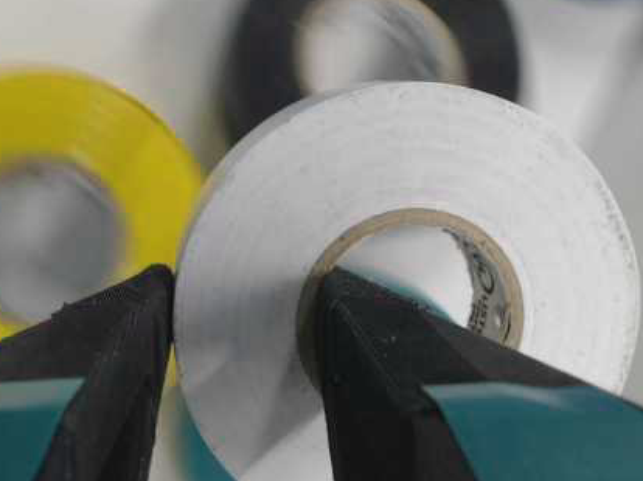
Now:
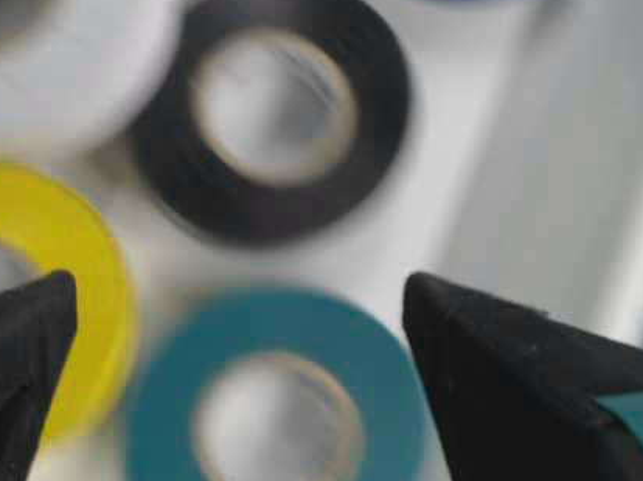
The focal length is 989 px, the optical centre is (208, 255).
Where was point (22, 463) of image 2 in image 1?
on the gripper
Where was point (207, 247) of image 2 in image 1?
hidden
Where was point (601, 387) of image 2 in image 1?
on the gripper
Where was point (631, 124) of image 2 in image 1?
out of view
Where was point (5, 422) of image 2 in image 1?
on the gripper
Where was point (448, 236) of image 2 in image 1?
hidden
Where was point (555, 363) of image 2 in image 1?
on the gripper
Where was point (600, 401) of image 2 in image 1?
on the gripper
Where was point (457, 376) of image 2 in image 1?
on the gripper
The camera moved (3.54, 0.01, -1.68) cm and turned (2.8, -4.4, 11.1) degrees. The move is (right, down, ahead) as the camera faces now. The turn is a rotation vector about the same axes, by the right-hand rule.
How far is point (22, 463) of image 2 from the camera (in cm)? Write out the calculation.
Same point in image 1: it moves with the camera, so can't triangulate
Depth by eye ≈ 14.5 cm
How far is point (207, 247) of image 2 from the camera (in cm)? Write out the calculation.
Same point in image 1: hidden, so can't triangulate
Depth by eye ≈ 25.2 cm
